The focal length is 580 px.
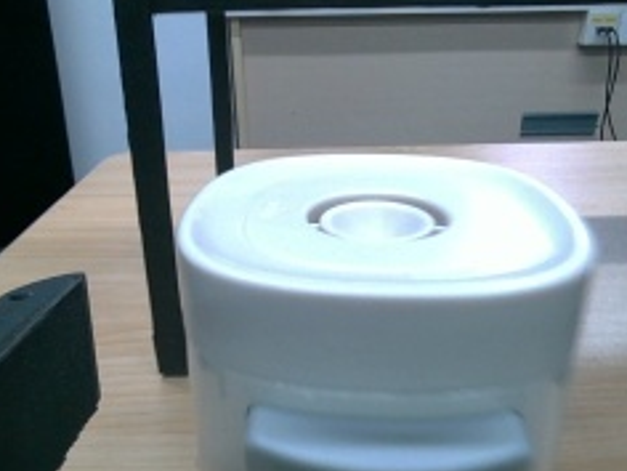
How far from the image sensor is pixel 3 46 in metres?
1.325

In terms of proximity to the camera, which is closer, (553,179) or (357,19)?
(553,179)

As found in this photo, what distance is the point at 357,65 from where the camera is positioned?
5.268 feet

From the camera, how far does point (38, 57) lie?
135.5 cm

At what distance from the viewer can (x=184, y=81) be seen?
155.5 centimetres

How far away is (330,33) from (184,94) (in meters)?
0.426

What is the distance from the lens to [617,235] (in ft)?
1.155

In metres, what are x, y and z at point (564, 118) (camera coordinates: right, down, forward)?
(0.714, -0.332, 1.669)

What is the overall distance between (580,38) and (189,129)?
1.078m

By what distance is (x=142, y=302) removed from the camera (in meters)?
0.300

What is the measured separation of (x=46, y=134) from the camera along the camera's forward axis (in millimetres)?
1422

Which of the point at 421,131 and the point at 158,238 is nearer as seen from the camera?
the point at 158,238

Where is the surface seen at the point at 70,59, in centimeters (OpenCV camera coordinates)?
(-63.8, -45.9, 151.2)

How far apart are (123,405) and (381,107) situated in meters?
1.516

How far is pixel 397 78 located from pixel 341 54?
16.9cm

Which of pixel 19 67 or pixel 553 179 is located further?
pixel 19 67

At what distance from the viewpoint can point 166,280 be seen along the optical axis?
0.220m

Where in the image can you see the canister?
[383,349]
